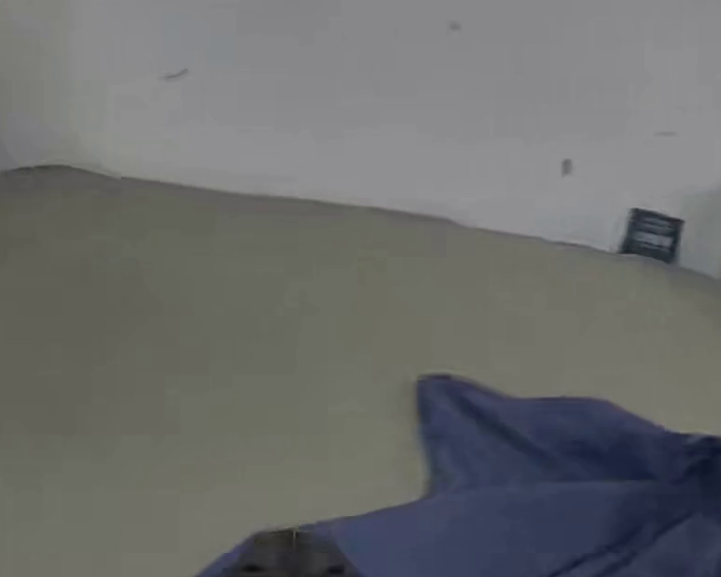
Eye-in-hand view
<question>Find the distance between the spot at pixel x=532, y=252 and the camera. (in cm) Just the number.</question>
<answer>114.0</answer>
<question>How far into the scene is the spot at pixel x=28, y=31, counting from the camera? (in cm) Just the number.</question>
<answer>109.8</answer>
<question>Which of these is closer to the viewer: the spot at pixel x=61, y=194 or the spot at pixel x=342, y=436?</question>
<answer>spot at pixel x=342, y=436</answer>
